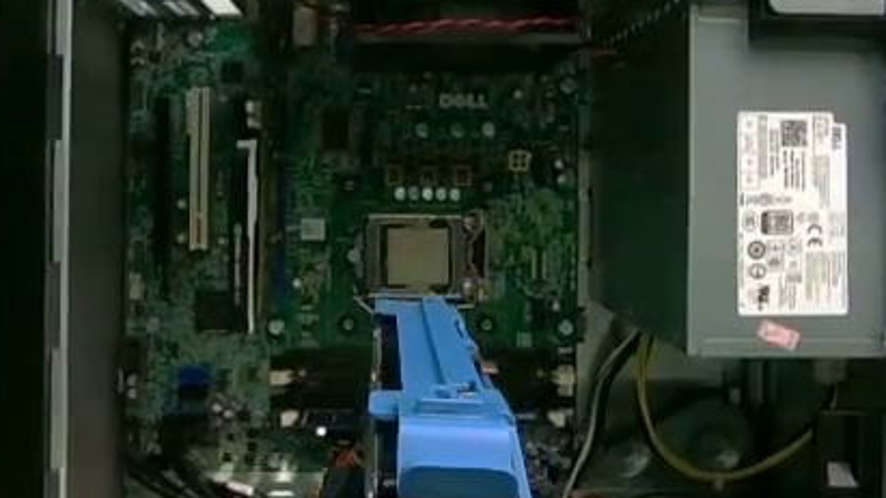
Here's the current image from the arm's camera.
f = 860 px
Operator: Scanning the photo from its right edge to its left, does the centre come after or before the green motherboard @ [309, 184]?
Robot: before
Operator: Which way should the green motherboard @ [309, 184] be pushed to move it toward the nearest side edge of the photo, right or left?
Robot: left
